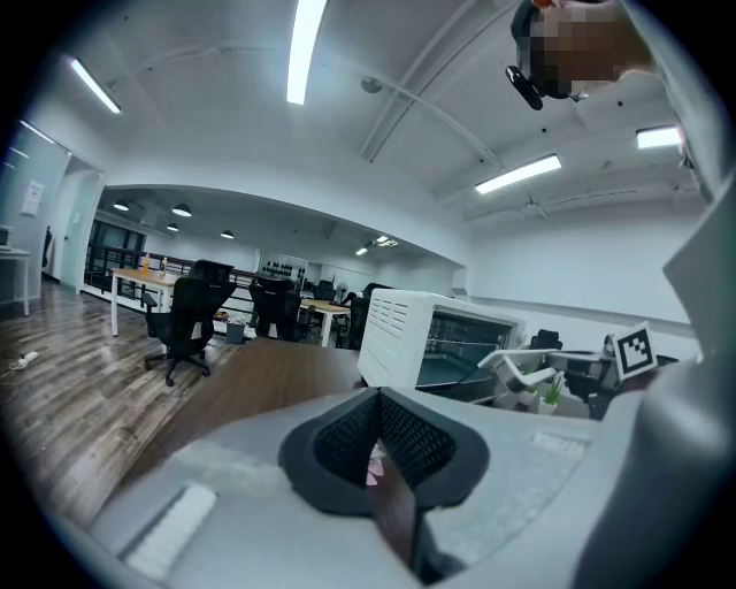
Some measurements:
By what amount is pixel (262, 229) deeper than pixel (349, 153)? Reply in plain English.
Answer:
From the camera, pixel (262, 229) is more distant than pixel (349, 153) by 1.04 m.
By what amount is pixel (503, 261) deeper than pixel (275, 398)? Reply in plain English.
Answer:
From the camera, pixel (503, 261) is more distant than pixel (275, 398) by 2.29 m.
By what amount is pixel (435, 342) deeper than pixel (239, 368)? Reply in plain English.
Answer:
From the camera, pixel (435, 342) is more distant than pixel (239, 368) by 0.26 m.
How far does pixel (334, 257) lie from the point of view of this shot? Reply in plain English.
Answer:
From the viewpoint of this photo, pixel (334, 257) is 3.73 m away.
